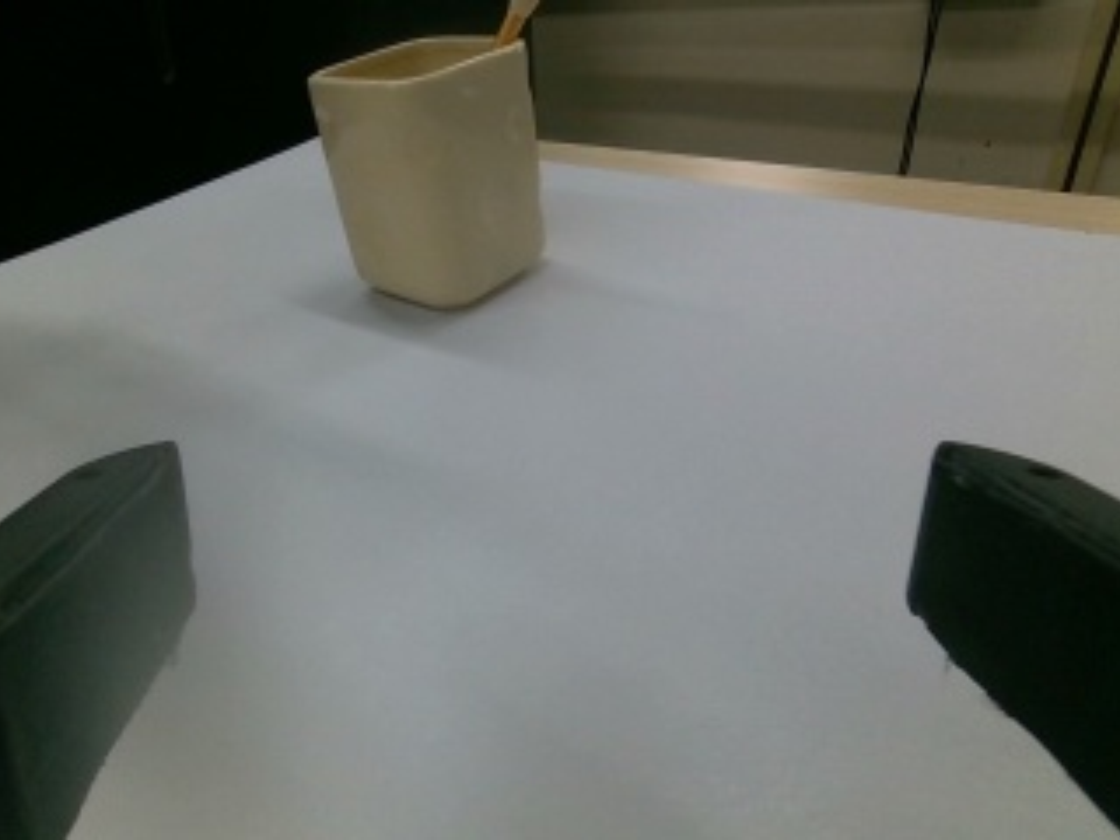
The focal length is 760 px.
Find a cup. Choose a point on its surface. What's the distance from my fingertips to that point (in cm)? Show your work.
Where the fingertips would meet: at (541, 477), depth ≈ 11.2 cm
Cup: at (432, 166), depth ≈ 32.6 cm
Ahead = object depth - fingertip depth = 32.6 - 11.2 = 21.4 cm
Right of the fingertips ≈ -3.0 cm
Down from the fingertips ≈ -11.8 cm
Distance = √(ahead² + right² + down²) = √(21.4² + (-3.0)² + (-11.8)²) = 24.6 cm
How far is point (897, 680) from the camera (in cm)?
18.1
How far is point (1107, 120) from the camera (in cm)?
113.3
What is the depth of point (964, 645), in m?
0.080
